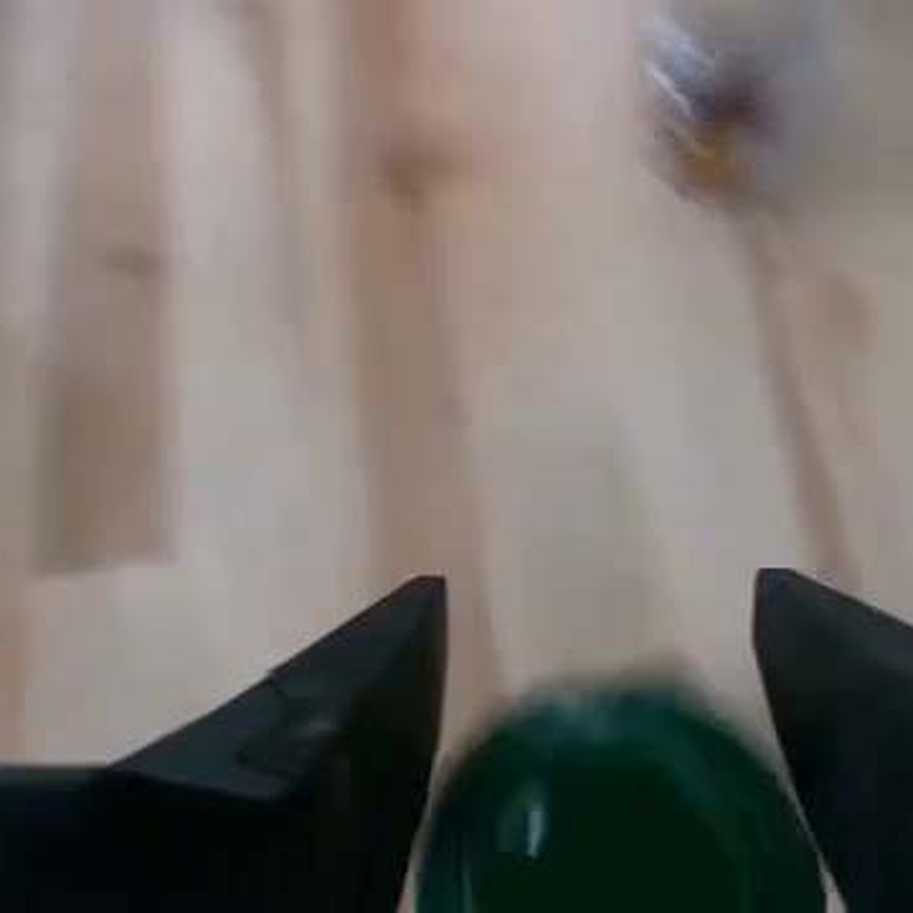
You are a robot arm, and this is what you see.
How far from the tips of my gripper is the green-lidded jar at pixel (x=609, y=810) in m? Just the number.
0.029
